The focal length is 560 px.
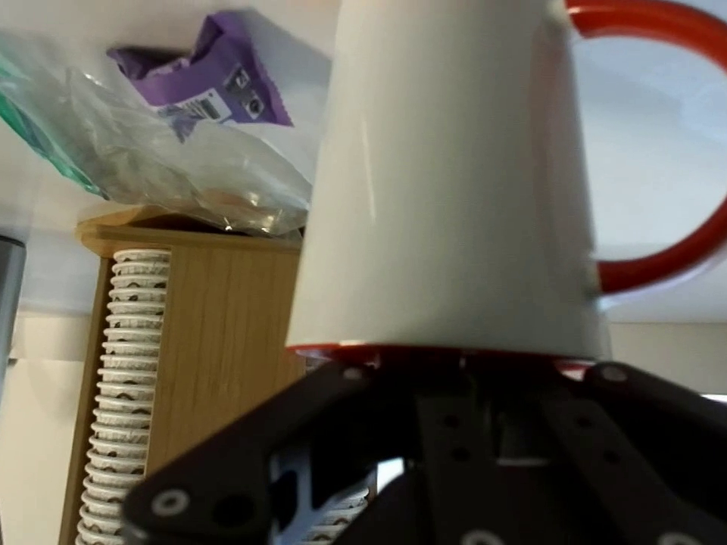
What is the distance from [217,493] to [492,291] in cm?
6.8

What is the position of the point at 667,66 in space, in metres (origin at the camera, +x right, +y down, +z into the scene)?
(0.108, -0.074, 0.204)

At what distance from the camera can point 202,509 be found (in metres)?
0.082

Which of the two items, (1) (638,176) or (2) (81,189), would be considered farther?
(2) (81,189)

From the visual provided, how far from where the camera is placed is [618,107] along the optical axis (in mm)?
235

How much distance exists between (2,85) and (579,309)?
8.64 inches

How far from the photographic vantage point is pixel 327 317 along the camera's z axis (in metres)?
0.131

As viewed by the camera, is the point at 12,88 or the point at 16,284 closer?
the point at 12,88

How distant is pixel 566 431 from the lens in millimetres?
95

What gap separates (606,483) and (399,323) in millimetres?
51

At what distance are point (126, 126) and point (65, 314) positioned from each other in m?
1.165

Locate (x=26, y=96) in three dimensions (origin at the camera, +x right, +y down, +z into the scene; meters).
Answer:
(-0.136, -0.071, 0.219)

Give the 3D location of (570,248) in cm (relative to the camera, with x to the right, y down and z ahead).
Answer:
(4.7, -0.5, 13.0)

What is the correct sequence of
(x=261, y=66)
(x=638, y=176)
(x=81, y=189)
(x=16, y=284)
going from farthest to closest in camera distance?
1. (x=16, y=284)
2. (x=81, y=189)
3. (x=638, y=176)
4. (x=261, y=66)

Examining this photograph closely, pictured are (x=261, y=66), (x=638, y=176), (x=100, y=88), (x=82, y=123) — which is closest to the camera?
(x=261, y=66)

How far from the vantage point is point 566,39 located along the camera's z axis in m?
0.146

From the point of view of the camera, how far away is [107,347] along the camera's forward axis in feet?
1.220

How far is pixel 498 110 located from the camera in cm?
13.0

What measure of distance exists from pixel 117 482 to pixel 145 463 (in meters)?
0.030

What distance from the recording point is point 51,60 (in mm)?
206

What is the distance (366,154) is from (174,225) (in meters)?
0.275

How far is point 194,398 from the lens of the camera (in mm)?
345

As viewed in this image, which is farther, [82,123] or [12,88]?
[82,123]
